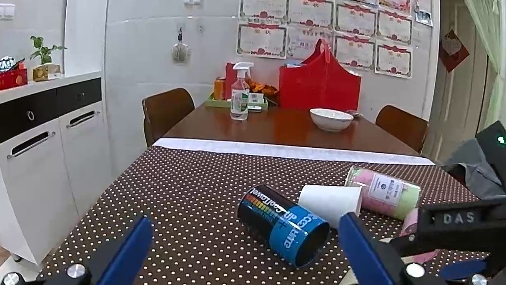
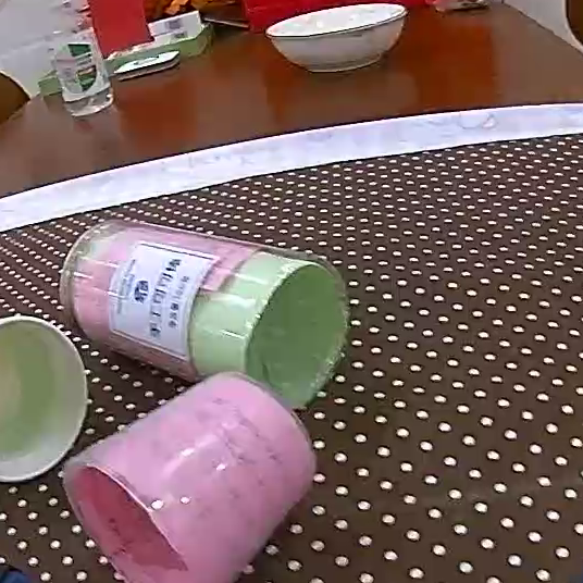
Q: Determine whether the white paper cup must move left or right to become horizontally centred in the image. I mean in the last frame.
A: Right.
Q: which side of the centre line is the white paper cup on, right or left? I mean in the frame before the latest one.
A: Right.
